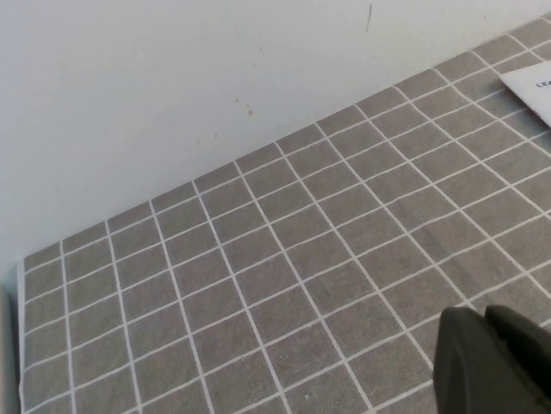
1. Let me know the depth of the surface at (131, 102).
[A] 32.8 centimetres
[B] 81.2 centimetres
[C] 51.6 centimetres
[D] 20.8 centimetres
[C]
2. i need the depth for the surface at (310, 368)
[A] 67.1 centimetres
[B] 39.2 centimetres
[B]
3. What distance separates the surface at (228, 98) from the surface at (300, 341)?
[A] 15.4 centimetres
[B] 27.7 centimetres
[B]
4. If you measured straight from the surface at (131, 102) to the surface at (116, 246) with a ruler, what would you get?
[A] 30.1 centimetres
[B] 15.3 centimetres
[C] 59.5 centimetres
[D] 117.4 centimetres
[B]
